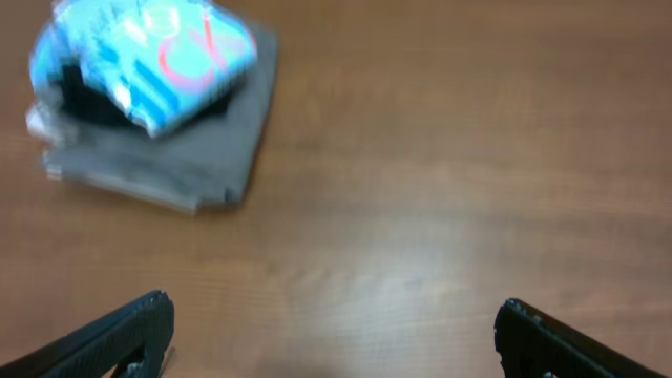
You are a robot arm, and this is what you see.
Question: Find the depth of the surface at x=532, y=269.
Answer: 41.3 centimeters

Question: Does this frame include the grey garment? (Y/N)
Answer: Y

